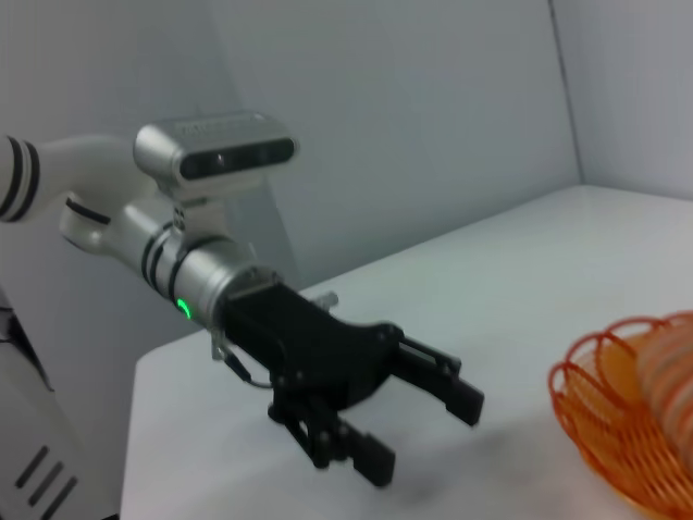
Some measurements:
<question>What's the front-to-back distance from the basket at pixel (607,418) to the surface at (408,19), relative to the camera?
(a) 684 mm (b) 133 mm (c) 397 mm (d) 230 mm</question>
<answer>c</answer>
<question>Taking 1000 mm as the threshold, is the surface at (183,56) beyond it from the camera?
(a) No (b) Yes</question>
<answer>a</answer>
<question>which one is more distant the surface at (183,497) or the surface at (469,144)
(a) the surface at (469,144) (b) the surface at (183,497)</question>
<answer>a</answer>
